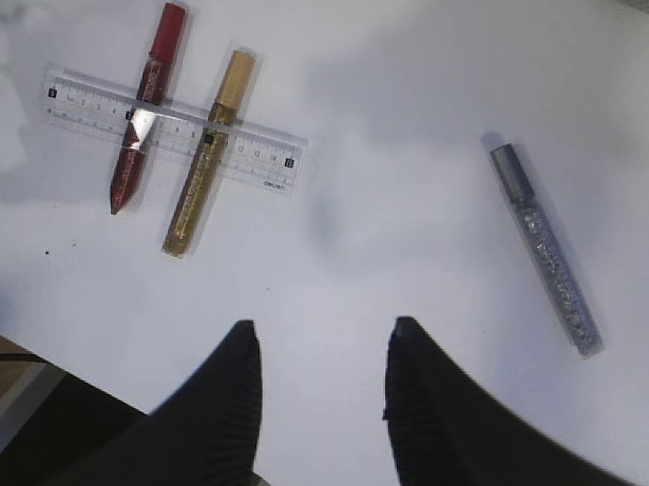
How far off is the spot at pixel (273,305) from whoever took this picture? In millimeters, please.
About 328 millimeters

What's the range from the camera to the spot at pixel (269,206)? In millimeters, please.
About 320 millimeters

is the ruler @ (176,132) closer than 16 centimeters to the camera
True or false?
False

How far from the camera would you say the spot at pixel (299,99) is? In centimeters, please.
About 30.8 centimeters

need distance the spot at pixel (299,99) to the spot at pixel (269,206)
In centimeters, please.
About 6.7 centimeters

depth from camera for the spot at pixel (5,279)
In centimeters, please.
About 35.2 centimeters

